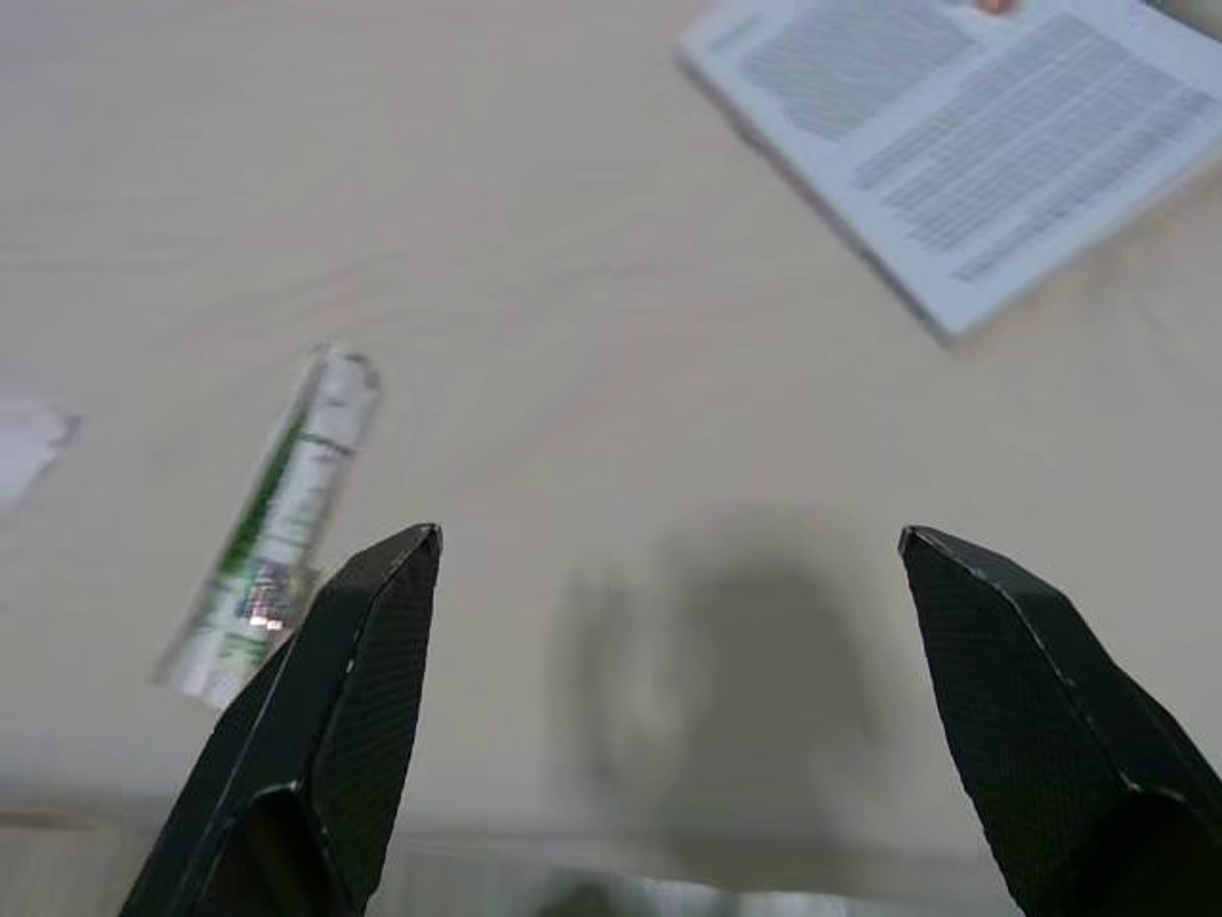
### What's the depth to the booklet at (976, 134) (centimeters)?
29.9 cm

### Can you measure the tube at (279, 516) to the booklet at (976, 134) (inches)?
12.2 in

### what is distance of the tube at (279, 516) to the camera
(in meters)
0.300 m

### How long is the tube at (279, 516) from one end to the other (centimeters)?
14.3 cm

